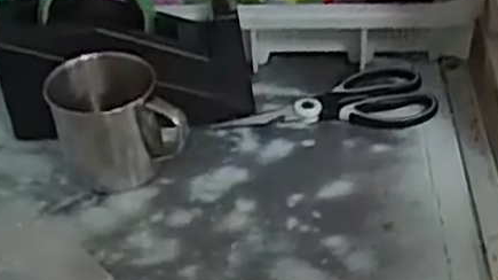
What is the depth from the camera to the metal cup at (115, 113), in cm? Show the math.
Opposite edges: (88, 53), (133, 189)
Real size across the view ≈ 11.4 cm
Size in pixels = sqrt((133 - 88)^2 + (189 - 53)^2) = 143 px
Focal length ≈ 830 px
Depth = focal length * real size / size in pixels = 830 * 11.4 / 143 = 66.2 cm
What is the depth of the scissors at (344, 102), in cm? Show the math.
Opposite edges: (209, 125), (421, 124)
Real size across the view ≈ 18.9 cm
Size in pixels = sqrt((421 - 209)^2 + (125 - 124)^2) = 212 px
Depth = focal length * real size / size in pixels = 830 * 18.9 / 212 = 74.0 cm
